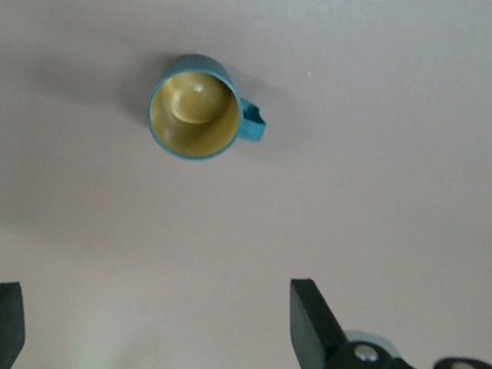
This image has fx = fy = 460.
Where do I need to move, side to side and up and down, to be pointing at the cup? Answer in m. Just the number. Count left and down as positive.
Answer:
[-0.026, -0.032]
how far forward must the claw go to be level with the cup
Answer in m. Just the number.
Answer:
0.319
